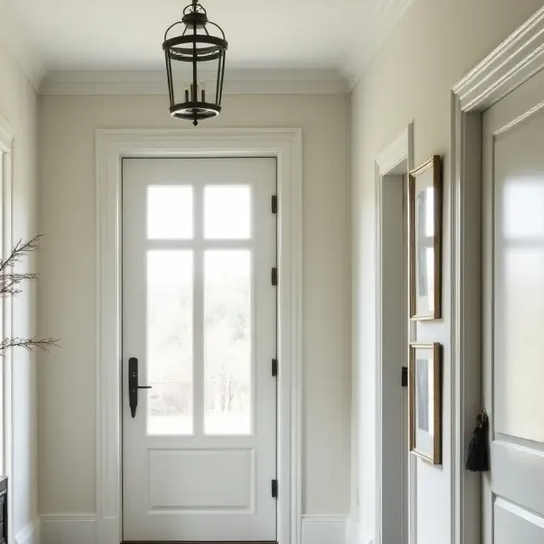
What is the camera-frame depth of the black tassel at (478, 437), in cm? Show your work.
Edges: (481, 410), (480, 472)
Physical span parallel to the image plane ~ 22.0 cm
Span in the image = sqrt((481 - 480)**2 + (472 - 410)**2) = 62 px
Focal length ~ 980 px
Depth = focal length * physical span / span in the image = 980 * 22.0 / 62 = 347.7 cm
